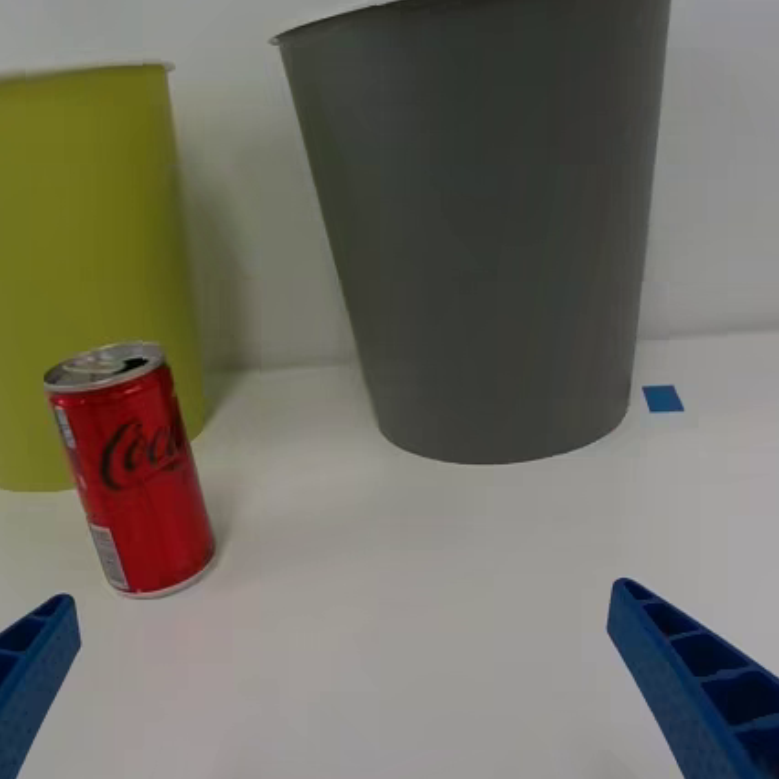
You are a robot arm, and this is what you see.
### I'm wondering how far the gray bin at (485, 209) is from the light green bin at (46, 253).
9 in

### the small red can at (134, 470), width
2 in

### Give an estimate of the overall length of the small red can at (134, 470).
4 in

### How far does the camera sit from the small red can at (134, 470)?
12 in

